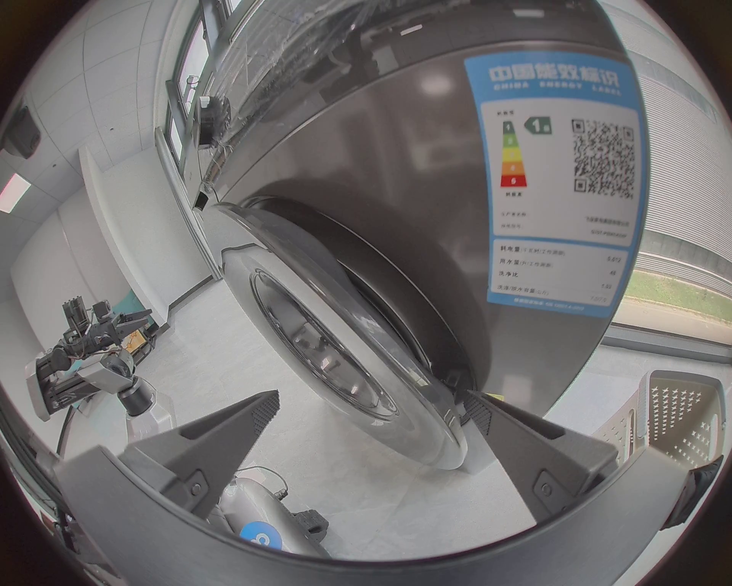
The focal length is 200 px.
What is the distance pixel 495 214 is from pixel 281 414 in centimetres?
91.3

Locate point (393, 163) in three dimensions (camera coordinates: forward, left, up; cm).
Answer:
(8.0, -1.2, 5.9)

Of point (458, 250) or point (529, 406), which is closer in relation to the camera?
point (458, 250)

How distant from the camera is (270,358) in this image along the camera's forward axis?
1.004 m

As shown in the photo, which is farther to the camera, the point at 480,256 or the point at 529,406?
the point at 529,406

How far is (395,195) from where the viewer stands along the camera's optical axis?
0.295ft

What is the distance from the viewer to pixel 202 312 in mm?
1977

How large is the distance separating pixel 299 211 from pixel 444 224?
0.101 meters

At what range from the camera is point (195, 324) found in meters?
1.762

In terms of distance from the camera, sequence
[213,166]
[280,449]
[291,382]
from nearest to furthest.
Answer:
[213,166]
[280,449]
[291,382]

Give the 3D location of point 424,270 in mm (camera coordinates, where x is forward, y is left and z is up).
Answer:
(108, -33, 12)

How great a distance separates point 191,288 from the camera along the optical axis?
2.647 meters

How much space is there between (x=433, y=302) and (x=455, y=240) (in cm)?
4.4

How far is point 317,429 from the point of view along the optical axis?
618 millimetres

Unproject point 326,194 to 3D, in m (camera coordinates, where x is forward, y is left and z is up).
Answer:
(0.113, 0.024, 0.061)

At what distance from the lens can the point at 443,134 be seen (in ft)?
0.201

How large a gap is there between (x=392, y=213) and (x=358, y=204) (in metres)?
0.021

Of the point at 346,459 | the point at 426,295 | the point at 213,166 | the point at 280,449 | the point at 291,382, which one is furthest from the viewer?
the point at 291,382

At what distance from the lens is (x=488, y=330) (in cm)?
10.6

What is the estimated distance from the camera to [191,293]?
2661 millimetres

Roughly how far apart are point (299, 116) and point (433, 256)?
10.9 centimetres
